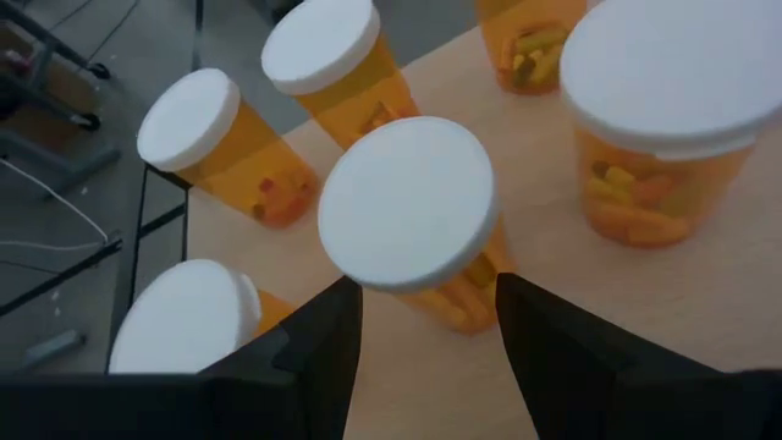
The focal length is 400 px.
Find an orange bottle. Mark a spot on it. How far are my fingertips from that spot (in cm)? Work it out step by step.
Where the fingertips would meet: at (431, 293), depth ≈ 11.0 cm
Orange bottle: at (408, 214), depth ≈ 8.5 cm
Ahead = object depth - fingertip depth = 8.5 - 11.0 = -2.5 cm
Right of the fingertips ≈ -0.7 cm
Down from the fingertips ≈ -2.1 cm
Total distance = √(ahead² + right² + down²) = √((-2.5)² + (-0.7)² + (-2.1)²) = 3.3 cm
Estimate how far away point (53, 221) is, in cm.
238.5
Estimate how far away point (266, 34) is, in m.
2.333
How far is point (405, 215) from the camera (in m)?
0.085
